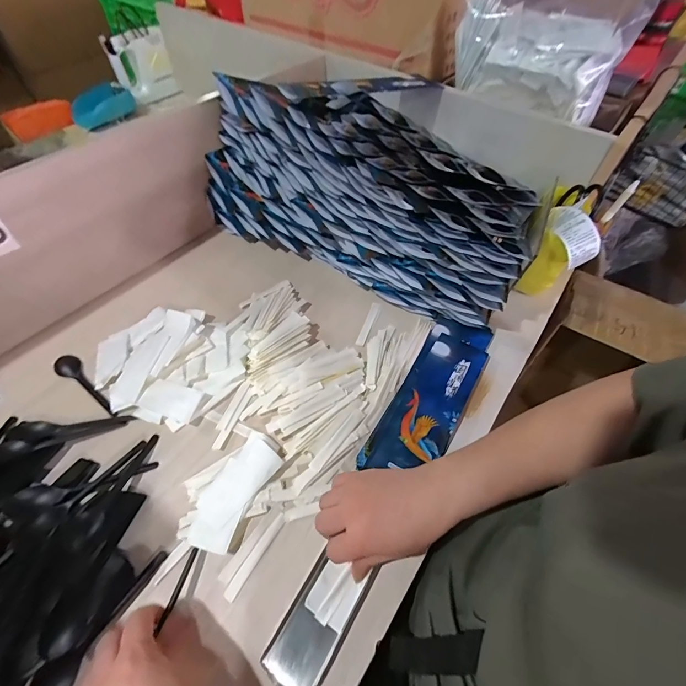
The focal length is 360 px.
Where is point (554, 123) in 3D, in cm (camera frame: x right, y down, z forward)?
(32.5, -33.8, 55.4)

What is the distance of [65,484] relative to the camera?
0.41 metres

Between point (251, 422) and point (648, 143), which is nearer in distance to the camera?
point (251, 422)

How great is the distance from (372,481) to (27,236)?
22.53 inches

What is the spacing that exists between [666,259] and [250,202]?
3.545ft

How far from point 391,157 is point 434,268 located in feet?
0.52

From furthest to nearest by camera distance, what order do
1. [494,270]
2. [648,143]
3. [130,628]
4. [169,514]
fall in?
[648,143], [494,270], [169,514], [130,628]

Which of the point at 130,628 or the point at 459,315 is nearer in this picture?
the point at 130,628

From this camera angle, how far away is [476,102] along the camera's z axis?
1.953ft

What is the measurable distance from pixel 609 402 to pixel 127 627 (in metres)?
0.45

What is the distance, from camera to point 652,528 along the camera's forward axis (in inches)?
7.98

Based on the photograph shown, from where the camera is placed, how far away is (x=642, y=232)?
0.98 meters

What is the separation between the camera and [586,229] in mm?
500

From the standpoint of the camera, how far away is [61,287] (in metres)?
0.56

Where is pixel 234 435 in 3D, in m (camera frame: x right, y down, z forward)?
(-0.137, 0.118, 0.456)

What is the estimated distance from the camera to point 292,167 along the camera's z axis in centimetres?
55.1

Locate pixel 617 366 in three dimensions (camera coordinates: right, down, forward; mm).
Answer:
(697, 59, 913)

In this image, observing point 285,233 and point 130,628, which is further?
point 285,233

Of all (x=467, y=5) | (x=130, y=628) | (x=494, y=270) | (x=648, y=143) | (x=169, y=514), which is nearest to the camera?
(x=130, y=628)

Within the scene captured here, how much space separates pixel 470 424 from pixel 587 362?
0.66 metres

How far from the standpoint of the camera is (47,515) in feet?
1.23

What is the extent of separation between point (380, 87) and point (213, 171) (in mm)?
306

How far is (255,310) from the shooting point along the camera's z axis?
564 mm
